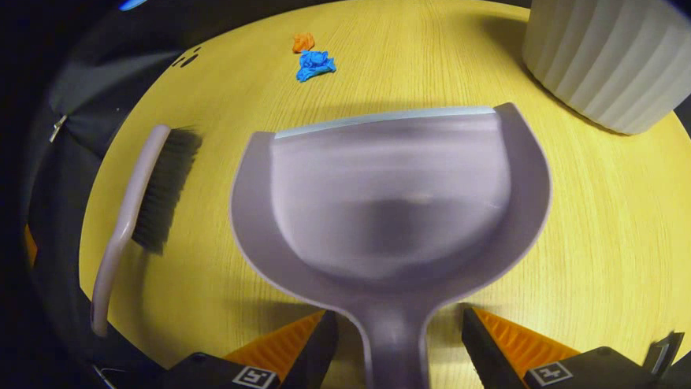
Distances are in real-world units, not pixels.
| Distance (the spot at pixel (209, 275), the spot at pixel (547, 363)) | 23 cm |
| depth to the spot at pixel (547, 357) | 6 cm |
| the spot at pixel (521, 90) depth estimate | 18 cm |
| closer to camera (the spot at pixel (288, 47) vs the spot at pixel (547, 363)) | the spot at pixel (547, 363) |
| line length the spot at pixel (547, 357) to the spot at pixel (380, 87) | 25 cm |
| distance the spot at pixel (521, 90) to the spot at pixel (268, 133) | 24 cm |
